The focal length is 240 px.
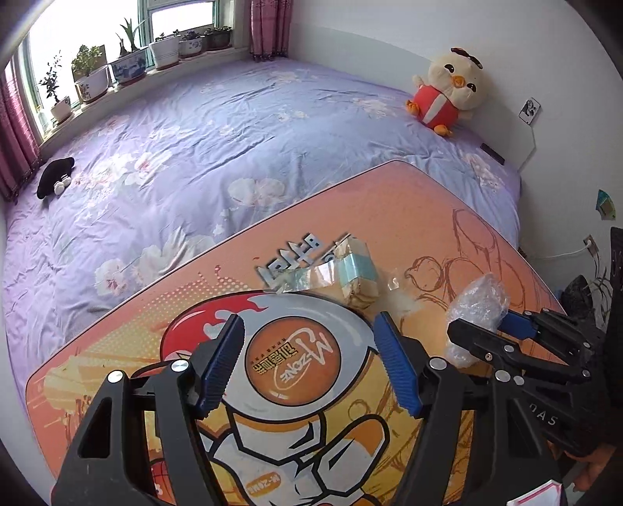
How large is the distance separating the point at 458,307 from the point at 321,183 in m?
0.55

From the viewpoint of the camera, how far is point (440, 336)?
16.0cm

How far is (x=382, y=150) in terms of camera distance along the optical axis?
30.11 inches

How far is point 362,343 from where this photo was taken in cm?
15.5

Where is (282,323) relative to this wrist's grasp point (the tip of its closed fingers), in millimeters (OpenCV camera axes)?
(-19, 11, 28)

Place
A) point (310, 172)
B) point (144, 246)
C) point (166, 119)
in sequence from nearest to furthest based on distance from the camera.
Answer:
point (144, 246), point (310, 172), point (166, 119)

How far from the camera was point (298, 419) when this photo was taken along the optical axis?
0.12m

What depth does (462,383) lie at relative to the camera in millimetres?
59

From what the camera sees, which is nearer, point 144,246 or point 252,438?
point 252,438

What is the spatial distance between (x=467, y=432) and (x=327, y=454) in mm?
108

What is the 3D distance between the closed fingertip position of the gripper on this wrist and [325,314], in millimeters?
37

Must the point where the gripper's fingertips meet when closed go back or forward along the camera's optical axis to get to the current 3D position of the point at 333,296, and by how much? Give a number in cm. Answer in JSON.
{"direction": "forward", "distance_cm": 4.3}

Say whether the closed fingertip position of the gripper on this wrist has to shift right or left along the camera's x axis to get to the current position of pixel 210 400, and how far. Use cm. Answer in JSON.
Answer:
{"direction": "left", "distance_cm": 3.4}

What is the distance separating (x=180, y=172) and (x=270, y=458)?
2.389 ft

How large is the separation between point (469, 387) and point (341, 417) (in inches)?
3.57

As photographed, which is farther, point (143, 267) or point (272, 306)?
point (143, 267)

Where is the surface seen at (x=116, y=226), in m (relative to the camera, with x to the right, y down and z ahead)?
(-0.518, -0.078, 0.482)

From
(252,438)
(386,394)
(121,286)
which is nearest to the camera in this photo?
(252,438)

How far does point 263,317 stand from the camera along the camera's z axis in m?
0.16

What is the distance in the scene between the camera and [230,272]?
0.583 feet

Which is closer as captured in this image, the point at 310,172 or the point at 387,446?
the point at 387,446

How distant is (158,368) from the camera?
0.13m

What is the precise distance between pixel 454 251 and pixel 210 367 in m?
0.24

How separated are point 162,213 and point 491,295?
653 millimetres

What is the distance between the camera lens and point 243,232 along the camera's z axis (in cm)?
20.3

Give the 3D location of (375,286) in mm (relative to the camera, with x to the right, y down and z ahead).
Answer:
(46, 21, 162)

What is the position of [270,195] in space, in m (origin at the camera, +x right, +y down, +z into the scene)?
(-0.099, -0.153, 0.586)
